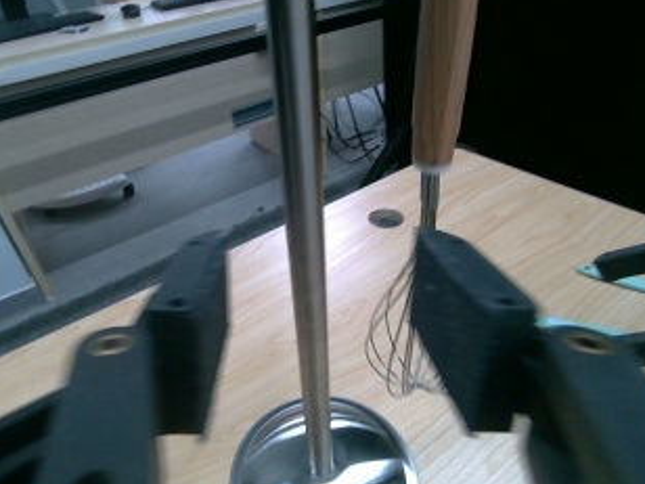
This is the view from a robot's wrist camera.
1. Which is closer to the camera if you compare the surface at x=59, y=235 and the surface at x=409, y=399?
the surface at x=409, y=399
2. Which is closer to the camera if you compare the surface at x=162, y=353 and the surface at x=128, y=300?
the surface at x=162, y=353
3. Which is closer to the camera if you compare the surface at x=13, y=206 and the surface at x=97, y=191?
the surface at x=13, y=206
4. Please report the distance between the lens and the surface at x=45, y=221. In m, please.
1.78 m
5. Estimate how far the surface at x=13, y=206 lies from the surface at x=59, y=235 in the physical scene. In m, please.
0.48 m
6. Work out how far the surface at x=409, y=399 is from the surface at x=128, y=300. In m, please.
0.34 m
